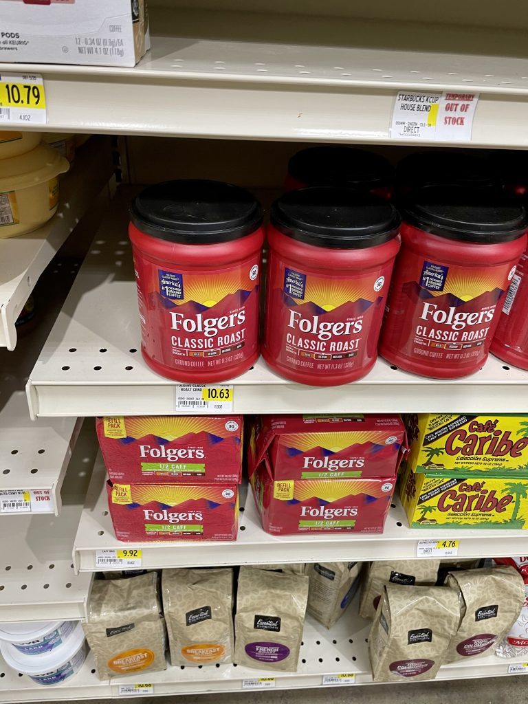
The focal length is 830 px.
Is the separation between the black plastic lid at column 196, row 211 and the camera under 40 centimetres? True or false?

false

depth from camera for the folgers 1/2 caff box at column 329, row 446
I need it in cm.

81.2 centimetres

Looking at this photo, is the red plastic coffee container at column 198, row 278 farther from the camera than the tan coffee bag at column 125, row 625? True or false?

false

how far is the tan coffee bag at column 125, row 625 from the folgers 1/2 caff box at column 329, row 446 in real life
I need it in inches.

13.5 inches

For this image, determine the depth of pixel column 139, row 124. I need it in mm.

615 millimetres

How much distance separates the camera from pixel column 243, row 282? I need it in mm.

683 millimetres

